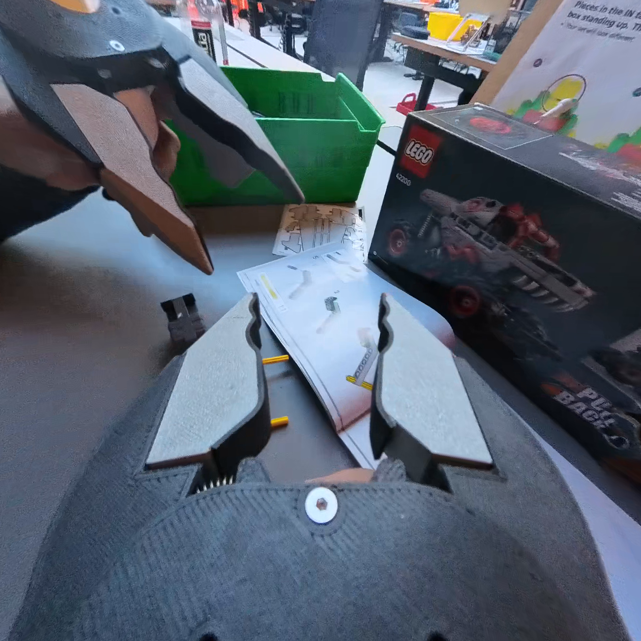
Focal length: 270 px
Between the spot at pixel [638, 194] and the spot at pixel [537, 345], the one that lies farther from the camera is the spot at pixel [537, 345].
The segment joining the spot at pixel [331, 293] and the spot at pixel [433, 229] has a length of 10.8 centimeters.
The photo places the spot at pixel [63, 224] at a depth of 31.0 centimeters.
